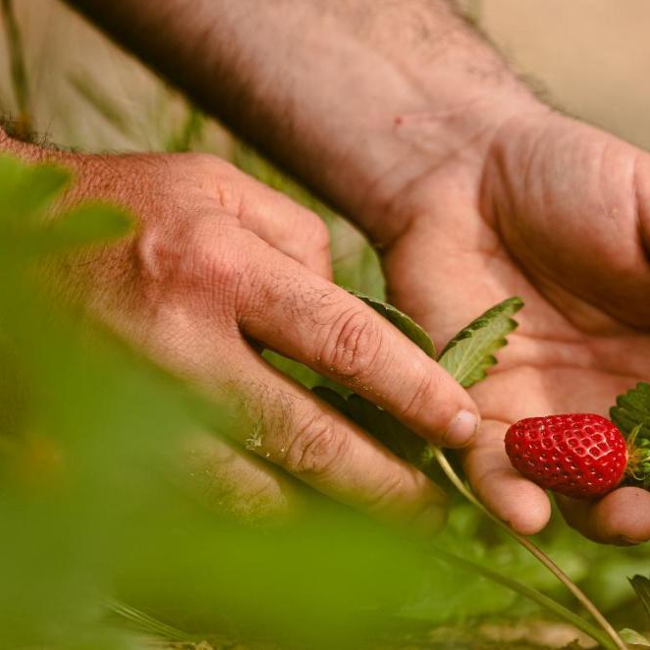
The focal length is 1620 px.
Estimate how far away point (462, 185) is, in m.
0.563
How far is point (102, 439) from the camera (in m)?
0.236
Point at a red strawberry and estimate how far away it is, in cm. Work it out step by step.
Location: (568, 453)
Edge pixels: (506, 442), (626, 464)
Size in pixels = √((626 - 506)² + (464 - 442)²) = 122 px
Actual size ≈ 3.2 cm
Depth = focal length × actual size / size in pixels = 1620 × 3.2 / 122 = 42.5 cm
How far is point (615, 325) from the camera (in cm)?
52.7
